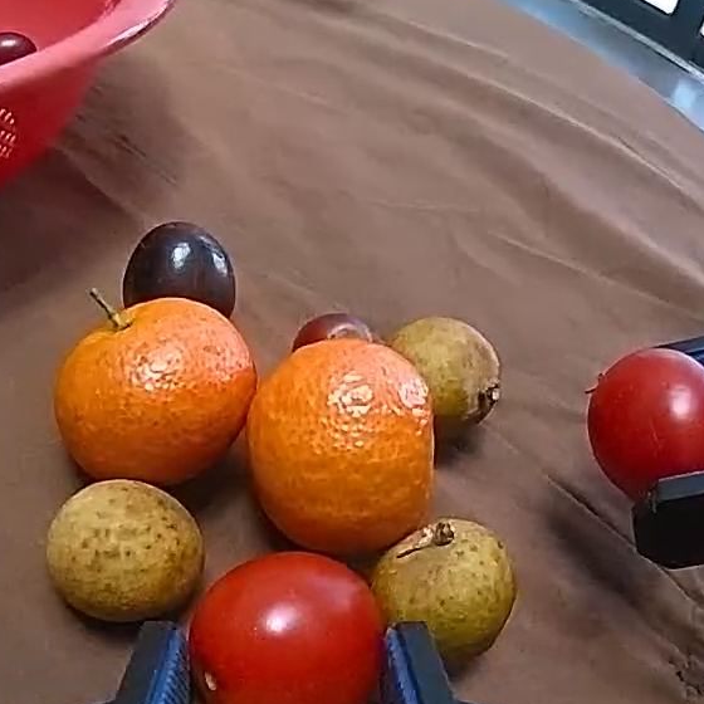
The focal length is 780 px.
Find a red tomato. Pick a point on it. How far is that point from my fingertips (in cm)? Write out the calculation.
Where the fingertips would meet: pixel (281, 654), depth ≈ 13.1 cm
Red tomato: pixel (286, 648), depth ≈ 11.2 cm
Forward = object depth - fingertip depth = 11.2 - 13.1 = -1.9 cm
Right of the fingertips ≈ 0.1 cm
Down from the fingertips ≈ -0.6 cm
Total distance = √(forward² + right² + down²) = √((-1.9)² + 0.1² + (-0.6)²) = 2.0 cm
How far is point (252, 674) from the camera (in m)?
0.11
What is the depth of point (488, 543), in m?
0.13
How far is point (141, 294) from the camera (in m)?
0.16
